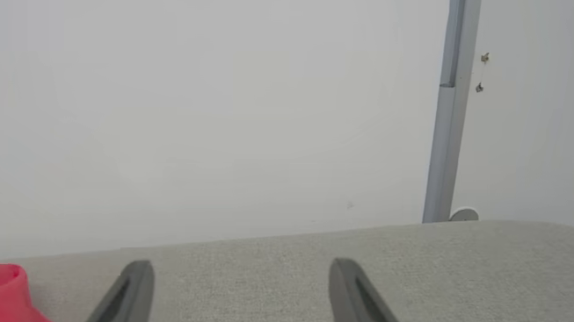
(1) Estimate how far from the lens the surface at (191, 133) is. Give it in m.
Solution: Approx. 0.541 meters
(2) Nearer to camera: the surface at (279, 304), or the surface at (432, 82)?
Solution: The surface at (279, 304)
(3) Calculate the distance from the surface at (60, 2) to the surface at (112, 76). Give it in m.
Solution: Approx. 0.095 meters
